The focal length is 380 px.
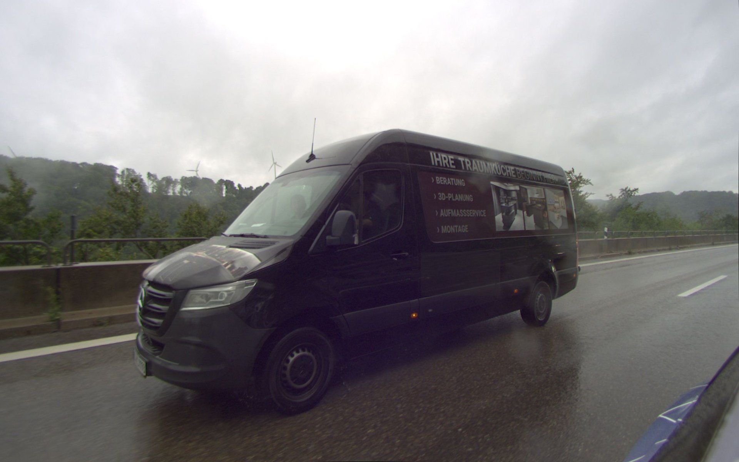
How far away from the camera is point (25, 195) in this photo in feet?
36.4

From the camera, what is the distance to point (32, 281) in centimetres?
573

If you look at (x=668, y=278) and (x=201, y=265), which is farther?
(x=668, y=278)

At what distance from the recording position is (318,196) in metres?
4.88

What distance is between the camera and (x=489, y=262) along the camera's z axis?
4743 millimetres

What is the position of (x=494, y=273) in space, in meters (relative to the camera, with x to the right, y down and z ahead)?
(1.64, 0.57, 4.85)

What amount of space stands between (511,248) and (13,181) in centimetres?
1339

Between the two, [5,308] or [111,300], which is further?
[111,300]

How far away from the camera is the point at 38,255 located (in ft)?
36.8

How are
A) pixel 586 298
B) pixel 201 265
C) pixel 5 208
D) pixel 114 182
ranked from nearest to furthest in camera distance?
pixel 201 265 < pixel 586 298 < pixel 5 208 < pixel 114 182

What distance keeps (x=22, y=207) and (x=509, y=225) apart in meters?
14.1

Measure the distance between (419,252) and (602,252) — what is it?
62.1 feet

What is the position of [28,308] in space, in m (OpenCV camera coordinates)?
(-5.01, 1.17, 5.69)

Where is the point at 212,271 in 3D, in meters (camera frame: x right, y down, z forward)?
(-1.31, 0.37, 3.31)

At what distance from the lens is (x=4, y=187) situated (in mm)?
10782

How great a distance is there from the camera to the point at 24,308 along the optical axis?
566cm

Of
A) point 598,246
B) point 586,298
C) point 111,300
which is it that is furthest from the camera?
point 598,246

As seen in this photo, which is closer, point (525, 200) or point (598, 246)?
point (525, 200)

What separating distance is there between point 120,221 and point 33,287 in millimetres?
8044

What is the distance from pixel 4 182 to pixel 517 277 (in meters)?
13.6

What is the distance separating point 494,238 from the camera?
482 cm

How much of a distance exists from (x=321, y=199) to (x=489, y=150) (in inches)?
90.0

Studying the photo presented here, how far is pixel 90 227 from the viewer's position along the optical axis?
40.5 feet
